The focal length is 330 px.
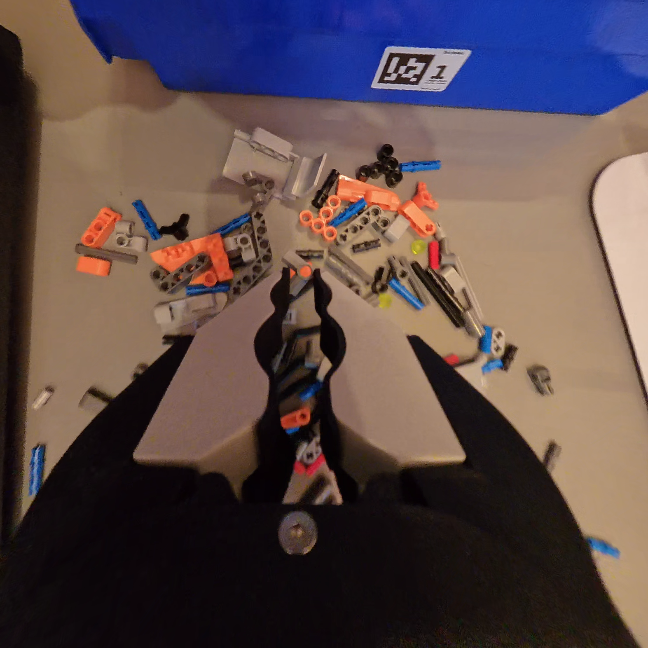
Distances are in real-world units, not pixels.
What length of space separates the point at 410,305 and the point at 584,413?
4.76 inches

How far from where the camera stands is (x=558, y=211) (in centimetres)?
20.8

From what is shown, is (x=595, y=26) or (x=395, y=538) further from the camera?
(x=595, y=26)

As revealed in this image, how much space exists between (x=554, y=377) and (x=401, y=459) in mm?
186

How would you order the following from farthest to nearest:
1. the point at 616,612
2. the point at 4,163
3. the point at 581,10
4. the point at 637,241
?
the point at 637,241 → the point at 4,163 → the point at 581,10 → the point at 616,612

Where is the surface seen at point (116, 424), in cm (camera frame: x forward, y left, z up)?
(6.8, 4.4, -2.1)

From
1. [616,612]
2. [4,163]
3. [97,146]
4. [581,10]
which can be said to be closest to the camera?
[616,612]

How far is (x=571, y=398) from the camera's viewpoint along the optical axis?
8.25 inches

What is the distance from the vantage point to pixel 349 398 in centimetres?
7.7

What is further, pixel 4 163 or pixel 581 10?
pixel 4 163

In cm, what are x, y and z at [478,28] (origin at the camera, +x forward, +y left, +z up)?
(13.7, -6.4, 12.5)

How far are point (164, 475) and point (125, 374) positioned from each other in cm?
14.0

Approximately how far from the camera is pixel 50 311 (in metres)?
0.169

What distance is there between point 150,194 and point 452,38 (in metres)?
0.166

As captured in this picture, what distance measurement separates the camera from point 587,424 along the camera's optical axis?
8.30 inches

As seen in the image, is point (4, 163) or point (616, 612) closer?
point (616, 612)

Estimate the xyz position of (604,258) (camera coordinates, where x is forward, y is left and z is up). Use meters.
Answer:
(0.212, -0.169, 0.041)

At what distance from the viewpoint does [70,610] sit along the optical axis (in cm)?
4.2

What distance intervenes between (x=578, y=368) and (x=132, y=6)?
285 millimetres

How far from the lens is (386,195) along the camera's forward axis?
18.7 cm

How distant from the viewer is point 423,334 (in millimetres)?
198

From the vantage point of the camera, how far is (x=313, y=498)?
7.40 inches

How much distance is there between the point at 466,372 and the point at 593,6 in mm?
161
